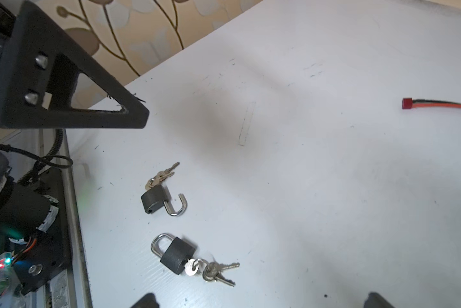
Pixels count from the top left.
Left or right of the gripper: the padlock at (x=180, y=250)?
The padlock at (x=180, y=250)? left.
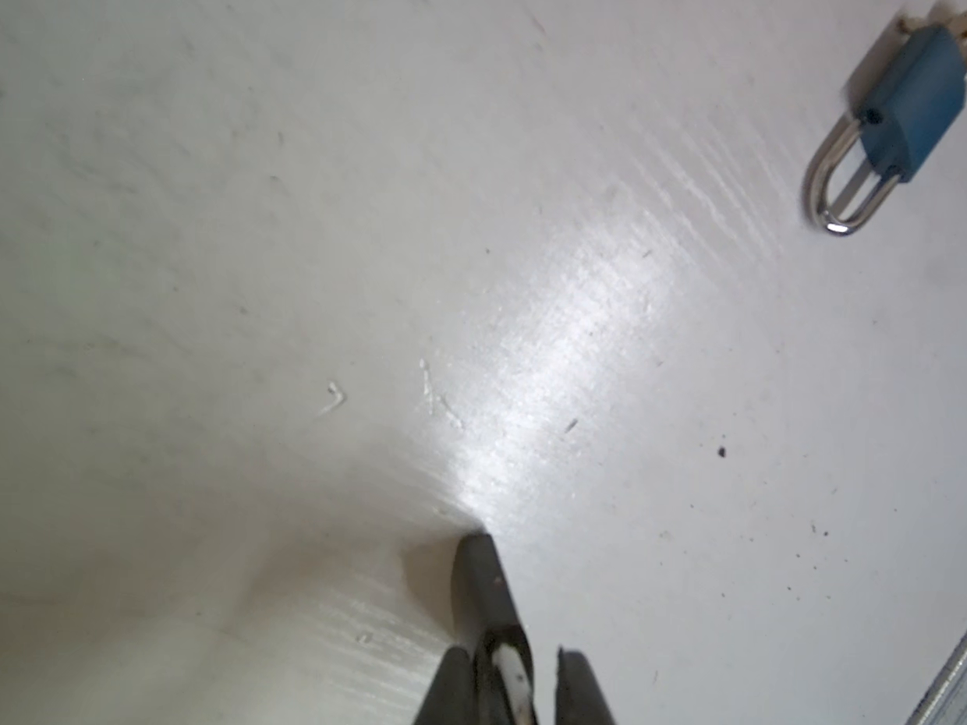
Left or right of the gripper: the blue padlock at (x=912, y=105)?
The blue padlock at (x=912, y=105)? right.
